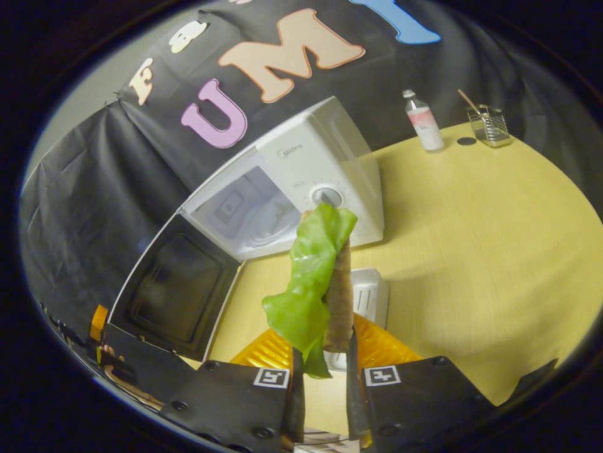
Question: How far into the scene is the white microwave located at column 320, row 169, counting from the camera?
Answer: 24.7 centimetres

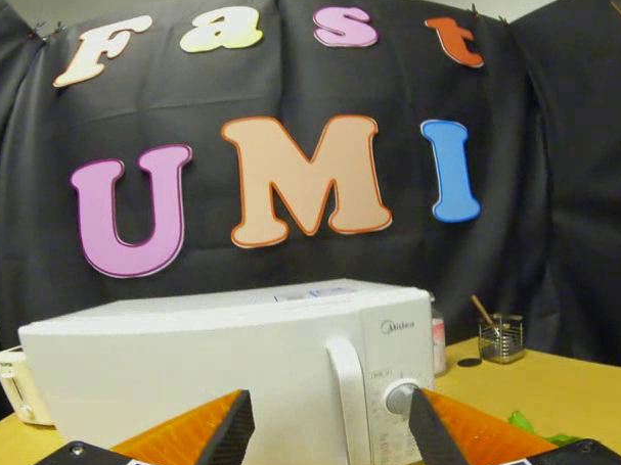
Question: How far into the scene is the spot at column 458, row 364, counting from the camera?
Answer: 57.4 centimetres

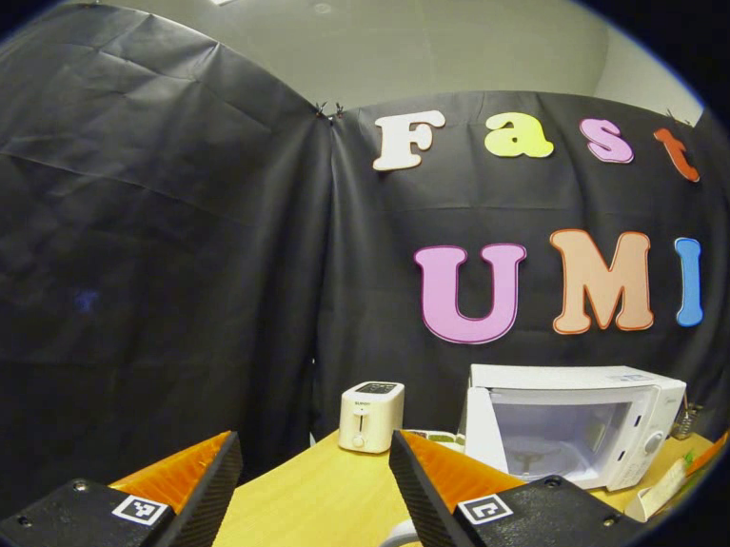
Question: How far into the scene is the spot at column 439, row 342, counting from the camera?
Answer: 79.0 centimetres

